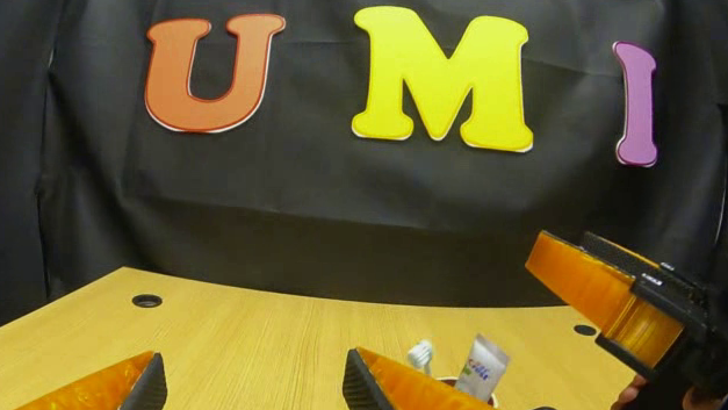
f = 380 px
Question: Estimate the distance between the camera and the surface at <527, 354>. [mm] A rough figure will do.
Answer: 476 millimeters

Question: What's the depth to the surface at <224, 263> (mm)? A rough figure will do.
Answer: 619 millimeters

Question: What depth would a depth sensor at the camera report for the surface at <261, 90> (mm)? A rough figure will do.
Answer: 620 millimeters

Question: What's the camera depth reading for the surface at <246, 359> (mm)? A rough figure will do.
Answer: 391 millimeters

Question: Tell me the distance from the camera to the surface at <73, 203>. [mm] A rough figure will do.
Answer: 575 millimeters

Question: What's the spatial distance between the surface at <224, 263> and the surface at <527, 354> (mm)? A rough figure will do.
Answer: 539 millimeters

Question: Can you estimate how far the surface at <132, 26> is from the surface at <73, 203> (mm)? A rough figure will do.
Answer: 445 millimeters

Question: need distance the surface at <261, 90> to the surface at <250, 279>
[mm] A rough figure will do.
Answer: 389 millimeters

